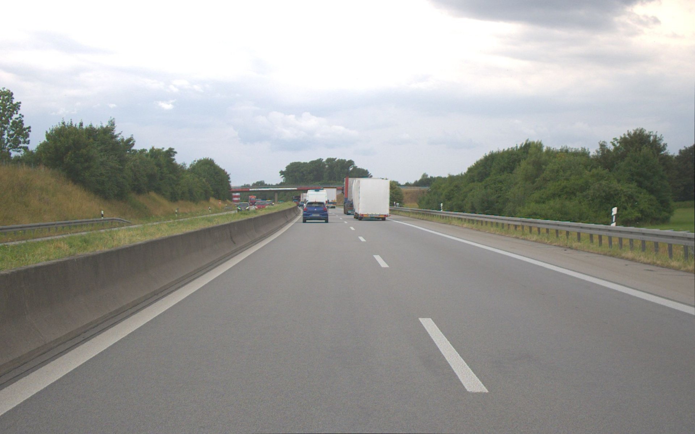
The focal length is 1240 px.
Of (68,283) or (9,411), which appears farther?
(68,283)

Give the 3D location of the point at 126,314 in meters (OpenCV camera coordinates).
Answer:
(-2.84, 1.32, 16.06)

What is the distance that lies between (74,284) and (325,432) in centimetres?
656

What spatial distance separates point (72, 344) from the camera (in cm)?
1296

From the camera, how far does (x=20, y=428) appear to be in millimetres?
8341

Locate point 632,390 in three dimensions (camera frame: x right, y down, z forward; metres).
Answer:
(2.30, 1.41, 9.94)

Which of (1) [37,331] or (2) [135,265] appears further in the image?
(2) [135,265]

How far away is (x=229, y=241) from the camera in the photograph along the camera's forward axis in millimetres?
32440

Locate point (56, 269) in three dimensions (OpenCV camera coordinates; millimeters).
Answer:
(-3101, 613, 13330)

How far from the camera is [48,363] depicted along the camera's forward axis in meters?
11.4

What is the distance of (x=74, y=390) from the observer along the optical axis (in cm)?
989

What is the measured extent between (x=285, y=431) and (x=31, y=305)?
4.80 metres

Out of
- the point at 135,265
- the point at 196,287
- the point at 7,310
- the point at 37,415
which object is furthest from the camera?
the point at 196,287

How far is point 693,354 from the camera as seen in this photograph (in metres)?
12.2

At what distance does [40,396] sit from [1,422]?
41.2 inches

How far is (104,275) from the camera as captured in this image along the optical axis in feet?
51.7

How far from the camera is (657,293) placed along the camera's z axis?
20.0 metres

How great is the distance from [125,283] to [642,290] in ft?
28.0

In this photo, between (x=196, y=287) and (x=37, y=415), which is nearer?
(x=37, y=415)

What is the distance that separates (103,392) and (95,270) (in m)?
5.49

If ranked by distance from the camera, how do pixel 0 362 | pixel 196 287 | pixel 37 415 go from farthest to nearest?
pixel 196 287, pixel 0 362, pixel 37 415

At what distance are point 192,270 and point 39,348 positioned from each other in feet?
38.6

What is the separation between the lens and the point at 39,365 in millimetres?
11346
